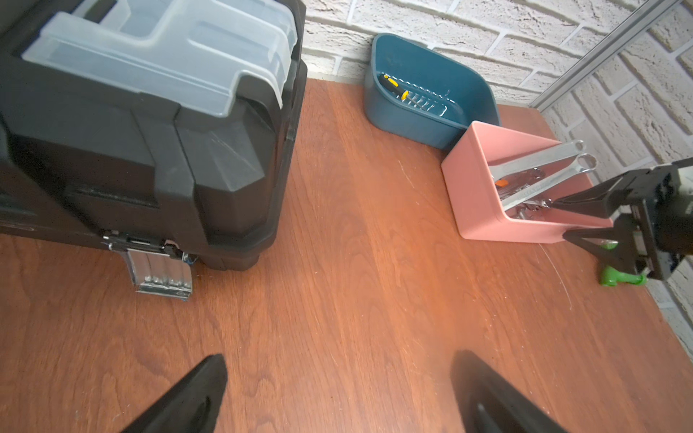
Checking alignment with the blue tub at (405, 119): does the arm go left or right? Looks like right.
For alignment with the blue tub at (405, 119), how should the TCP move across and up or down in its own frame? Move the gripper 3.9 in to the right and 1.8 in up.
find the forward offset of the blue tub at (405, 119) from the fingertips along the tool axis About 13.7 in.
